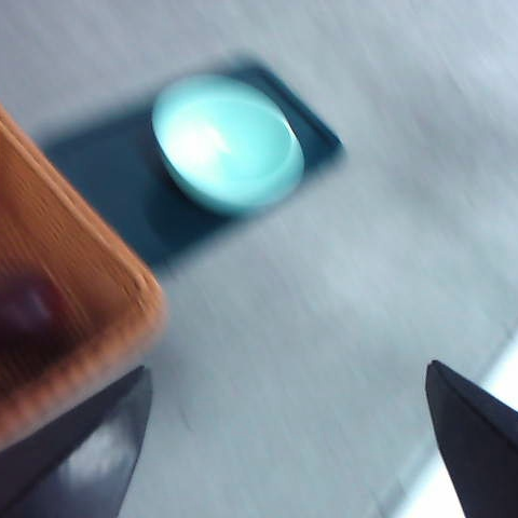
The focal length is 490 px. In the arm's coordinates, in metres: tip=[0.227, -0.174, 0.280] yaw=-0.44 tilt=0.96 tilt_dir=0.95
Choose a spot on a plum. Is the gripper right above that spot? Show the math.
Plum: at (13, 313)
Spot straight below the gripper: (201, 506)
Error right in the image ≈ -0.128 m
Error up in the image ≈ 0.094 m
Image right, in the arm's axes = (cos(yaw), sin(yaw)) = (cos(-0.44), sin(-0.44)) = (0.905, -0.426)
Image up, in the arm's axes = (-sin(yaw), cos(yaw)) = (0.426, 0.905)
Move = error right · image right + error up · image up = -0.128 · (0.905, -0.426) + 0.094 · (0.426, 0.905) = (-0.076, 0.140) m
Goal = tip + move = (0.227, -0.174) + (-0.076, 0.140) = (0.151, -0.034) m
Distance to move = √((-0.076)² + 0.140²) = 0.159 m
Lined up (within 0.02 m)? 0.159 ≥ 0.02, so no
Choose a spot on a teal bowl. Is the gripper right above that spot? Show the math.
Teal bowl: at (227, 144)
Spot straight below the gripper: (201, 506)
Error right in the image ≈ -0.007 m, ignoring height (the point only appears right of the landing spot because of the viewpoint)
Error up in the image ≈ 0.311 m
Image right, in the arm's axes = (cos(yaw), sin(yaw)) = (cos(-0.44), sin(-0.44)) = (0.905, -0.426)
Image up, in the arm's axes = (-sin(yaw), cos(yaw)) = (0.426, 0.905)
Move = error right · image right + error up · image up = -0.007 · (0.905, -0.426) + 0.311 · (0.426, 0.905) = (0.126, 0.284) m
Goal = tip + move = (0.227, -0.174) + (0.126, 0.284) = (0.353, 0.110) m
Distance to move = √(0.126² + 0.284²) = 0.311 m
Lined up (within 0.02 m)? 0.311 ≥ 0.02, so no
